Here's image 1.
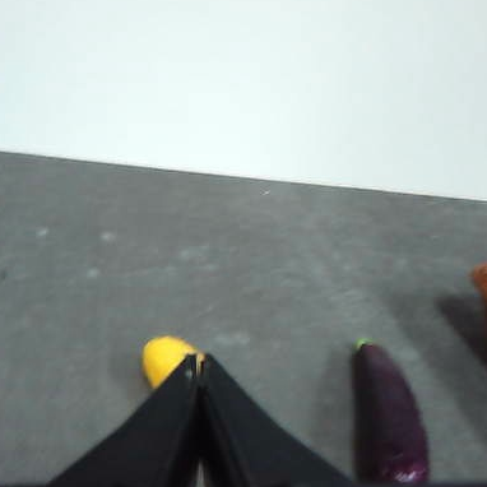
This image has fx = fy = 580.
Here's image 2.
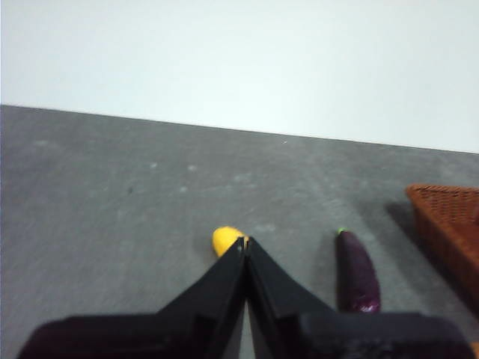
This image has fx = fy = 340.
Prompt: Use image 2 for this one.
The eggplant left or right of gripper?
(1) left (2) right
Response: 2

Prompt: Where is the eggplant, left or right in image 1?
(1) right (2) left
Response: 1

